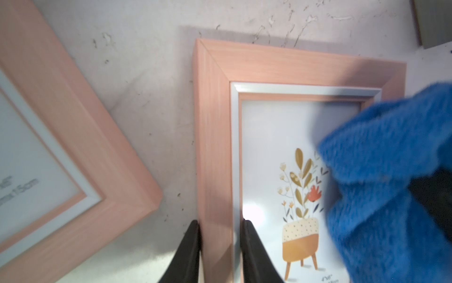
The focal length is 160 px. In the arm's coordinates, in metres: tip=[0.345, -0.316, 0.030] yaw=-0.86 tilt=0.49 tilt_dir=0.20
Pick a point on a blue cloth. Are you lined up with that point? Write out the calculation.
Blue cloth: pixel (391, 146)
Going straight down, the gripper lands at: (223, 229)
Gap right in the image: about 0.083 m
Gap up in the image: about 0.046 m
Image right, in the arm's axes = (cos(yaw), sin(yaw)) = (cos(-0.86), sin(-0.86)) = (0.652, -0.758)
Image up, in the arm's axes = (-sin(yaw), cos(yaw)) = (0.758, 0.652)
Move = gap right * image right + gap up * image up = 0.083 * (0.652, -0.758) + 0.046 * (0.758, 0.652) = (0.089, -0.033) m
Goal = tip + move = (0.345, -0.316) + (0.089, -0.033) = (0.434, -0.349) m
Distance to move = sqrt(0.089^2 + (-0.033)^2) = 0.095 m
Lined up (within 0.02 m)? 0.095 >= 0.02, so no
